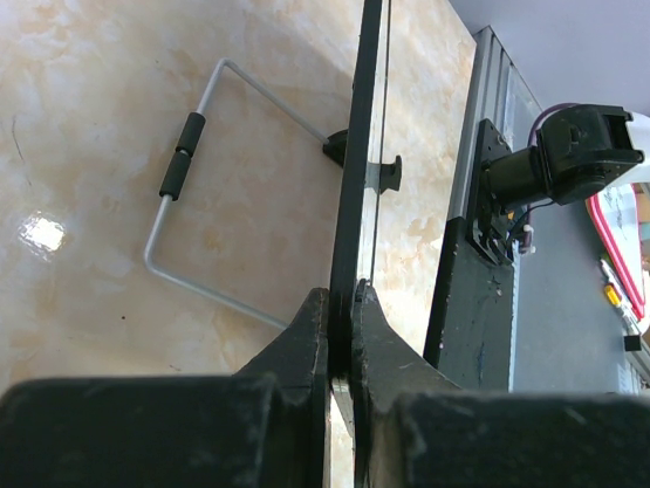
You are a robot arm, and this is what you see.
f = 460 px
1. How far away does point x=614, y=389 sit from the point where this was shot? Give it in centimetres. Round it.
Point x=614, y=389 has a depth from the camera of 69 cm.
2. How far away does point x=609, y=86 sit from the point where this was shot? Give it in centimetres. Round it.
Point x=609, y=86 has a depth from the camera of 73 cm.
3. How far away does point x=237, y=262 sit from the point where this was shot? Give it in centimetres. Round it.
Point x=237, y=262 has a depth from the camera of 27 cm.
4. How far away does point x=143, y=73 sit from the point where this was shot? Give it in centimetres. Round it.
Point x=143, y=73 has a depth from the camera of 26 cm.
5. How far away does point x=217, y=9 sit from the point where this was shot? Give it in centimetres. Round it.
Point x=217, y=9 has a depth from the camera of 31 cm.
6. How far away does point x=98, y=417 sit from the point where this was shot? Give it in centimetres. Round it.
Point x=98, y=417 has a depth from the camera of 3 cm.
